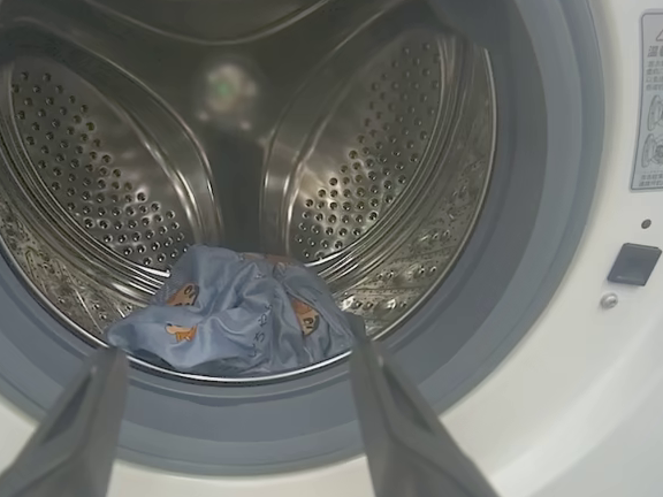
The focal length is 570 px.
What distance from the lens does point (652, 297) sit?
1.023ft

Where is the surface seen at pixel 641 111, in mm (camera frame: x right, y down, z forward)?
(135, -60, 264)

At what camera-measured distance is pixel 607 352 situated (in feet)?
1.070

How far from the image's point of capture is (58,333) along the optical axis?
0.312 meters

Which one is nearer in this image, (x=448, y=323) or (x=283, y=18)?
(x=448, y=323)

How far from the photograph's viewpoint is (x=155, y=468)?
0.308 m

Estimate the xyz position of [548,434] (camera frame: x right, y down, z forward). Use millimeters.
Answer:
(125, 109, 342)

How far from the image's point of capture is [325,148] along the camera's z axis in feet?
1.900

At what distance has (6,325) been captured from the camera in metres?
0.263

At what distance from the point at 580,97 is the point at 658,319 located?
0.445 feet

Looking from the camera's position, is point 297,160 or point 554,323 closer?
point 554,323

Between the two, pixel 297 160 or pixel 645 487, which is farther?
pixel 297 160

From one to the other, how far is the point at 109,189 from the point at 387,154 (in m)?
0.286

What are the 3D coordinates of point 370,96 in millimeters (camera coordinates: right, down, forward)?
(37, -149, 561)

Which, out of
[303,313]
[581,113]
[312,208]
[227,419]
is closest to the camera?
[581,113]

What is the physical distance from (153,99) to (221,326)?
0.823 ft

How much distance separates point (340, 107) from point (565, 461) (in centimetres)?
36.6

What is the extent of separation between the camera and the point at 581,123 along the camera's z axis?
25.8 centimetres

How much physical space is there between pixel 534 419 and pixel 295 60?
1.203 feet

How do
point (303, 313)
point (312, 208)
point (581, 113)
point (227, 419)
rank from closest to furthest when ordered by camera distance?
1. point (581, 113)
2. point (227, 419)
3. point (303, 313)
4. point (312, 208)

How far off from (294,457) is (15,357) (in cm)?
16.3

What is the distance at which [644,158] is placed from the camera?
27.5cm

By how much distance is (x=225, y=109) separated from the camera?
53.9cm
